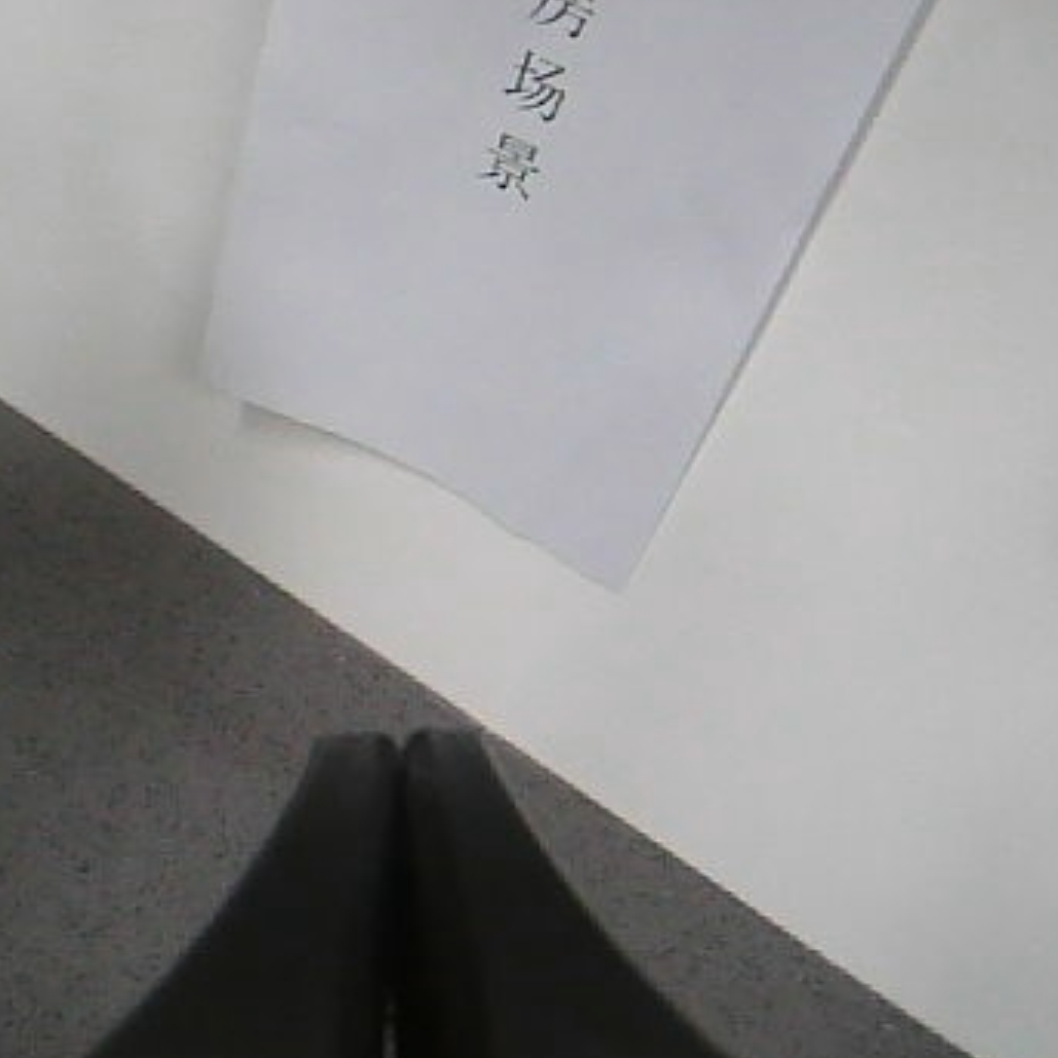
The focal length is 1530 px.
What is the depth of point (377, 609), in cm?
72.7
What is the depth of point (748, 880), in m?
0.67
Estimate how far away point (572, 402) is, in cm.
60.5
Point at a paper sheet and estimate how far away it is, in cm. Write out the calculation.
Location: (581, 47)
Opposite edges: (274, 0), (789, 262)
Size in pixels = √((789 − 274)² + (262 − 0)²) = 578 px
Actual size ≈ 21.4 cm
Distance = focal length × actual size / size in pixels = 1530 × 21.4 / 578 = 56.6 cm
